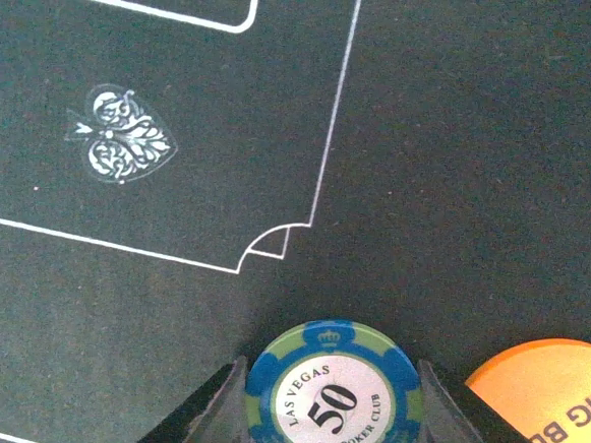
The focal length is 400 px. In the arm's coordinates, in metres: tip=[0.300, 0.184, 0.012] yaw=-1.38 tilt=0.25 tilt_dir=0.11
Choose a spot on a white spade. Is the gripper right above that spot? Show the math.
White spade: pixel (120, 144)
Going straight down, the gripper lands at: (332, 383)
Offset right in the image ≈ -0.044 m
Offset up in the image ≈ 0.056 m
Image right, in the arm's axes = (cos(yaw), sin(yaw)) = (cos(-1.38), sin(-1.38)) = (0.190, -0.982)
Image up, in the arm's axes = (-sin(yaw), cos(yaw)) = (0.982, 0.190)
Move = offset right × image right + offset up × image up = -0.044 × (0.190, -0.982) + 0.056 × (0.982, 0.190) = (0.047, 0.054) m
Target = tip + move = (0.300, 0.184) + (0.047, 0.054) = (0.347, 0.238) m
Distance to move = √(0.047² + 0.054²) = 0.072 m
Lined up (within 0.02 m)? 0.072 ≥ 0.02, so no
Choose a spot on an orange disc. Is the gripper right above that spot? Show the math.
Orange disc: pixel (554, 401)
Going straight down, the gripper lands at: (332, 383)
Offset right in the image ≈ 0.052 m
Offset up in the image ≈ -0.004 m
Image right, in the arm's axes = (cos(yaw), sin(yaw)) = (cos(-1.38), sin(-1.38)) = (0.190, -0.982)
Image up, in the arm's axes = (-sin(yaw), cos(yaw)) = (0.982, 0.190)
Move = offset right × image right + offset up × image up = 0.052 × (0.190, -0.982) + (-0.004) × (0.982, 0.190) = (0.006, -0.052) m
Target = tip + move = (0.300, 0.184) + (0.006, -0.052) = (0.306, 0.132) m
Distance to move = √(0.006² + (-0.052)²) = 0.052 m
Lined up (within 0.02 m)? 0.052 ≥ 0.02, so no
